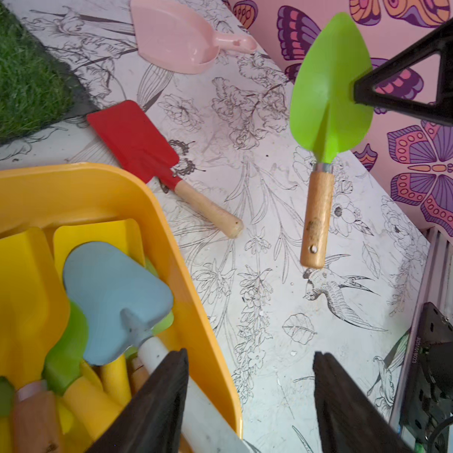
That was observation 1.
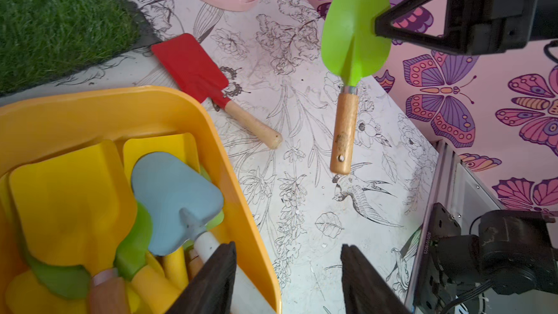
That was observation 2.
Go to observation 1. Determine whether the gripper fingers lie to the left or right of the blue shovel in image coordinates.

right

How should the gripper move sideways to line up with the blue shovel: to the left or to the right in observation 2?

left

